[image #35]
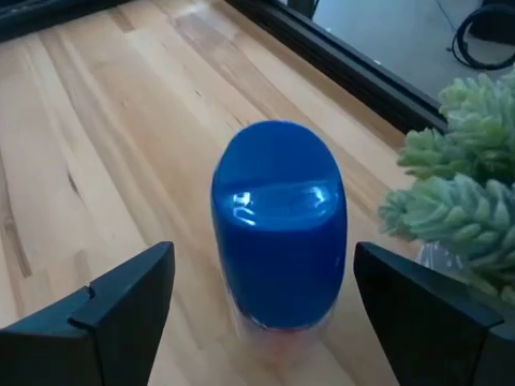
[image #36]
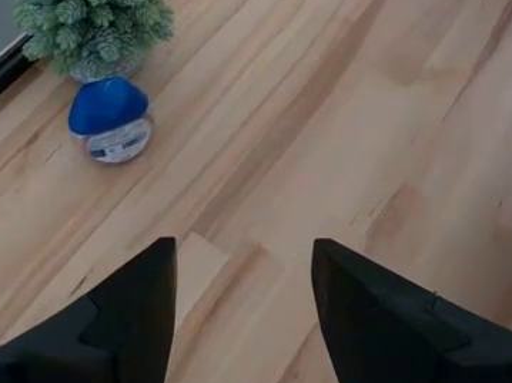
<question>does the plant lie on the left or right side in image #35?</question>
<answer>Right.</answer>
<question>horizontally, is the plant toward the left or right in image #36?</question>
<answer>Left.</answer>
